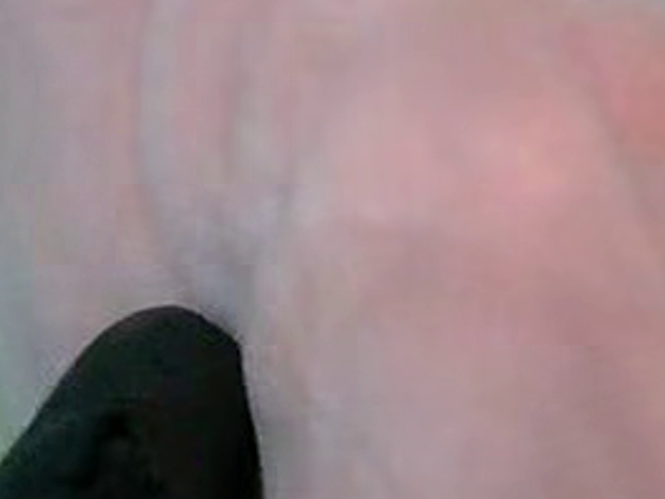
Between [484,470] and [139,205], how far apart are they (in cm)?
5.4

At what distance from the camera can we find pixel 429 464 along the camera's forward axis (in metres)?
0.064

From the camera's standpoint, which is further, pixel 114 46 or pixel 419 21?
pixel 114 46

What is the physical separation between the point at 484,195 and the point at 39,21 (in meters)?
0.076

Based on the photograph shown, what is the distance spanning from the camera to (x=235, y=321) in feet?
0.287

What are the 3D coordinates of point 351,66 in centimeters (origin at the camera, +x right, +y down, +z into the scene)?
(0.2, -1.4, 8.1)

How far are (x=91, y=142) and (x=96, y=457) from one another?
0.152 ft

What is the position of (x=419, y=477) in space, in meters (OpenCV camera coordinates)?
(0.005, 0.014, 0.064)

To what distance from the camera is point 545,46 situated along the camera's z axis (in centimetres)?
7.2

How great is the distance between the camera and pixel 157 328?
0.295ft

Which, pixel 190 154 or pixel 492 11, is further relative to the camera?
pixel 190 154

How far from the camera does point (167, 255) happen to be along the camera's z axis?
9.9 centimetres

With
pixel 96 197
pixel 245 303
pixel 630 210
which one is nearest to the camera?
pixel 630 210

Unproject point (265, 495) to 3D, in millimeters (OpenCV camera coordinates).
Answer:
(-5, 19, 81)

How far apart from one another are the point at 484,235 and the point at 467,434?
0.013m

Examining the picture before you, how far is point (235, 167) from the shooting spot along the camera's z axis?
0.090 metres

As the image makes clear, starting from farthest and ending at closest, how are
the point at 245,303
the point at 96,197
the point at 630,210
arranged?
the point at 96,197 → the point at 245,303 → the point at 630,210

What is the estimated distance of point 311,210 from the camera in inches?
3.07

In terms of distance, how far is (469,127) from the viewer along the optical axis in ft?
0.233

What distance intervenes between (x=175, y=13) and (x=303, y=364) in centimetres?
4.4

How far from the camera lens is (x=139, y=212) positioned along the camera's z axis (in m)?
0.104

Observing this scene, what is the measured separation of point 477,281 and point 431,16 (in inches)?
0.90

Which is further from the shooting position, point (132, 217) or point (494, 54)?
point (132, 217)
